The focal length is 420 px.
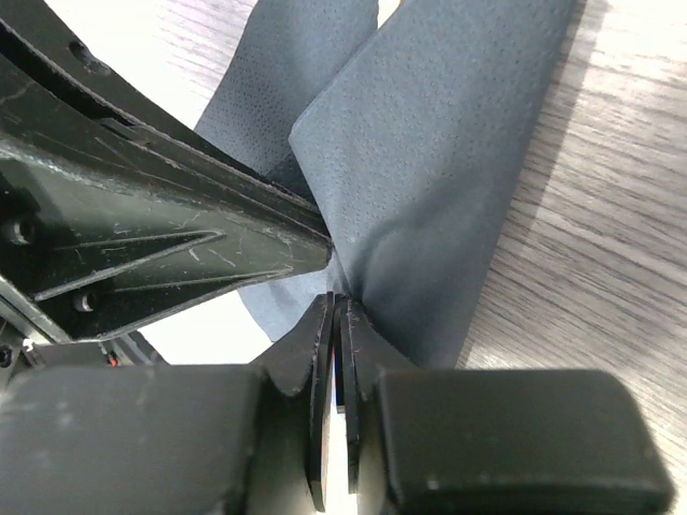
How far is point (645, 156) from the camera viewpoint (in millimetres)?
75

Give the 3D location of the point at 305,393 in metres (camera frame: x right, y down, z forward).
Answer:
(-0.007, 0.023, 0.072)

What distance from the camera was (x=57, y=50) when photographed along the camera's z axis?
0.305ft

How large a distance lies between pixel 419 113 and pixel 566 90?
0.030 metres

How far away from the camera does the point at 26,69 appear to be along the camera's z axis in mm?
89

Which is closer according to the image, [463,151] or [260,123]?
[463,151]

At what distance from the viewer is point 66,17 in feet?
0.673

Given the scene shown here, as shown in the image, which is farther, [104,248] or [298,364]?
[104,248]

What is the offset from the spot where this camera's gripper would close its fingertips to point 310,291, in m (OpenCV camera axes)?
(-0.010, -0.005, 0.012)

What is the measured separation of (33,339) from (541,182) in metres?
0.137

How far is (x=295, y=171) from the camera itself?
0.461 feet

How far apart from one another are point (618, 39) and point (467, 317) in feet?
0.229

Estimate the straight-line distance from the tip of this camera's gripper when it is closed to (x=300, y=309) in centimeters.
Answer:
2.8

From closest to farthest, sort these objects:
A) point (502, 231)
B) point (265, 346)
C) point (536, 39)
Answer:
point (536, 39) → point (502, 231) → point (265, 346)

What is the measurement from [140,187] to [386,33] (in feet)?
0.210

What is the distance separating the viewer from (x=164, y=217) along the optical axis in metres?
0.104

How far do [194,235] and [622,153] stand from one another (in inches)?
3.90

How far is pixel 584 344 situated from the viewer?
3.91 inches

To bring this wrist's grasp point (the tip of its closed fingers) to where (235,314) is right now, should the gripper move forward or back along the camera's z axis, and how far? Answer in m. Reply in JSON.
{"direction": "forward", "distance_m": 0.076}

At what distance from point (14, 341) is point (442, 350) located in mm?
118

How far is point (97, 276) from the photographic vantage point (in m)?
0.106

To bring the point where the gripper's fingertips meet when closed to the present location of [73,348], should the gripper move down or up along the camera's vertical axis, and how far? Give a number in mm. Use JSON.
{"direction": "down", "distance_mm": 76}

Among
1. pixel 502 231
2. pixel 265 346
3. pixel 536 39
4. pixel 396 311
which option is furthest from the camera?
pixel 265 346

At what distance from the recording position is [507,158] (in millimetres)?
89

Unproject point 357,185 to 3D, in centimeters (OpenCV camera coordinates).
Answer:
(0.4, -2.0, 11.5)

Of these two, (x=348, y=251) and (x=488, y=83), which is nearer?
(x=488, y=83)

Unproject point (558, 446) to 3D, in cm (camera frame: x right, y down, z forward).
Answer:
(1.6, 1.4, 3.1)
